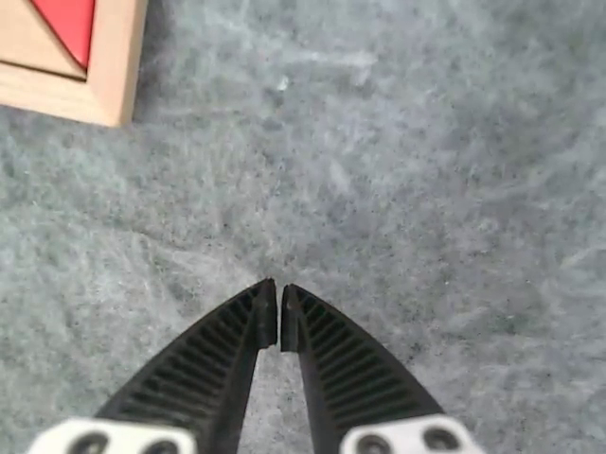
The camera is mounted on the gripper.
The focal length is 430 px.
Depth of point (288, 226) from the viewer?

Along the camera's viewing axis, point (288, 226) is 13.5 centimeters out.

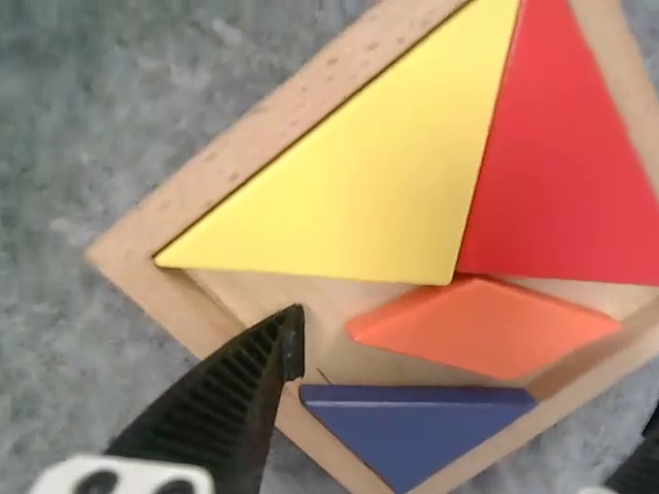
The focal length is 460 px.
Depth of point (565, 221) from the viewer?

Along the camera's viewing axis, point (565, 221) is 11.1 centimeters out.

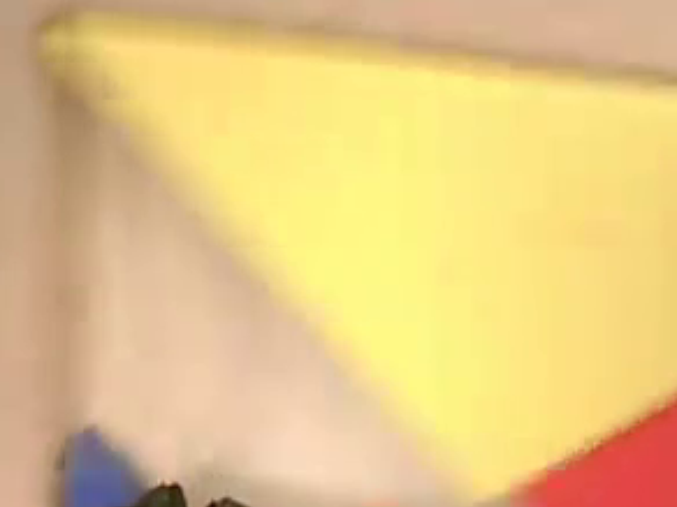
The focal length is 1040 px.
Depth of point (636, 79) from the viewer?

Along the camera's viewing axis, point (636, 79) is 11.1 centimeters out.

